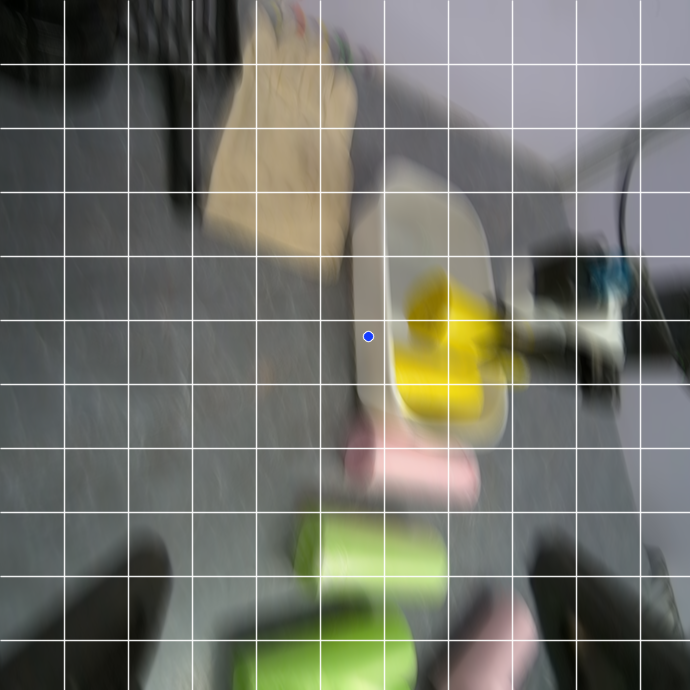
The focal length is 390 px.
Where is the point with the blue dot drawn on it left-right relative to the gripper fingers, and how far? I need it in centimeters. Right by 2.4 cm.
